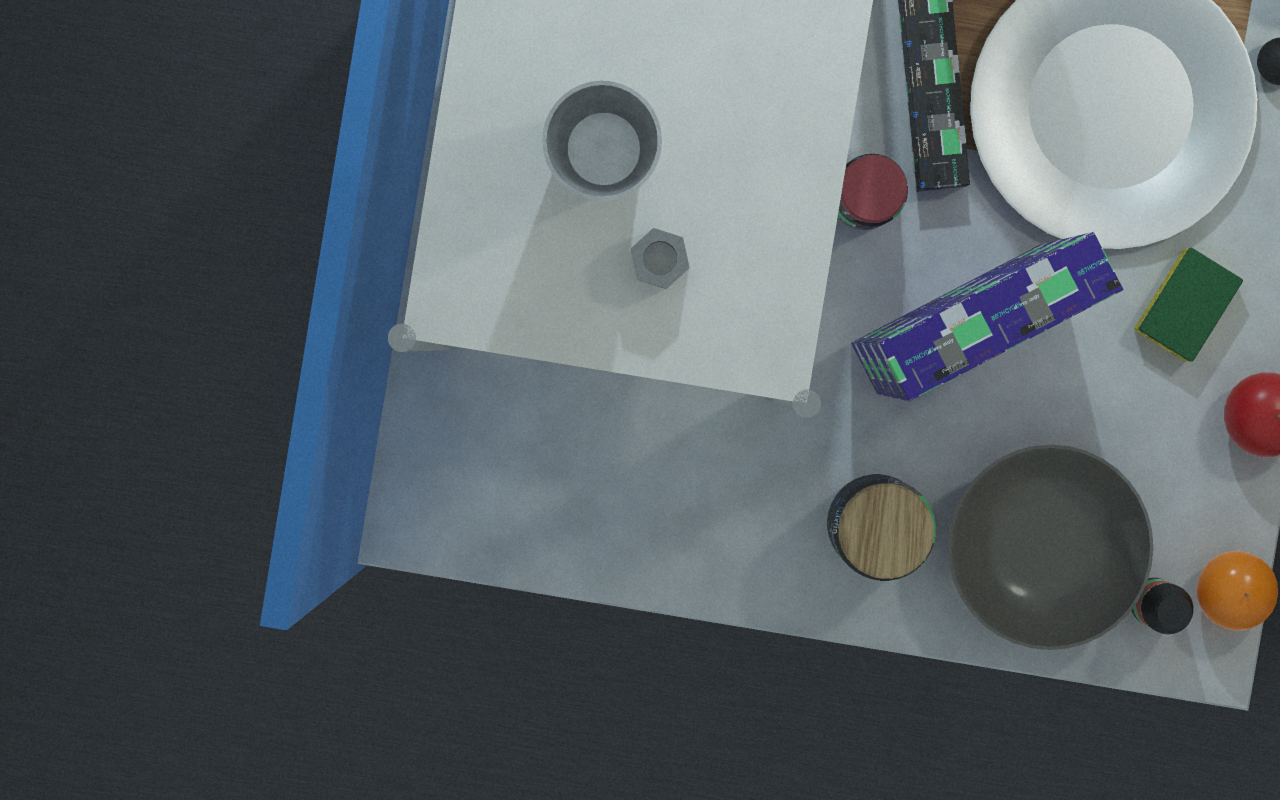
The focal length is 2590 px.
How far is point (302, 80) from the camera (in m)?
3.086
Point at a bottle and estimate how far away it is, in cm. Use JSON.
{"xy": [1164, 607], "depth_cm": 225.6}
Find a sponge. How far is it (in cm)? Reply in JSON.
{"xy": [1188, 304], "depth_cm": 231.2}
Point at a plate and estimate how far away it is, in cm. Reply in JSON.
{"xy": [1113, 114], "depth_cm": 233.4}
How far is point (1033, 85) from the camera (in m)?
2.333
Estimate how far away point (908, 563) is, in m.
2.241
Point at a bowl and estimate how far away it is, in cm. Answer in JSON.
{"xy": [1050, 547], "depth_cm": 234.3}
